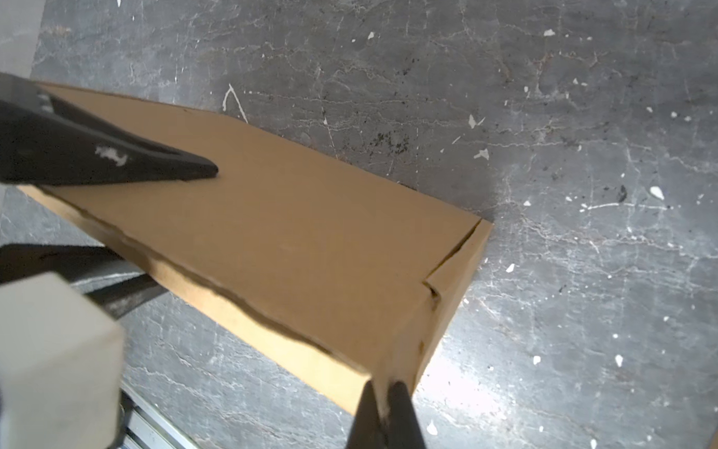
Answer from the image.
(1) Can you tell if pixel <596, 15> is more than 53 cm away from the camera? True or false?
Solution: false
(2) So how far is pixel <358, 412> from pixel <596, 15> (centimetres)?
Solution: 27 cm
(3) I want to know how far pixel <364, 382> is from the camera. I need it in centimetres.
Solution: 8 cm
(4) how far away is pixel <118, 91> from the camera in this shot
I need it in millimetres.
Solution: 423 mm
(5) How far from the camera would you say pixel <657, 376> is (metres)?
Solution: 0.21 m
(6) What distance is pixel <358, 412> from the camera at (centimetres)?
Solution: 8 cm
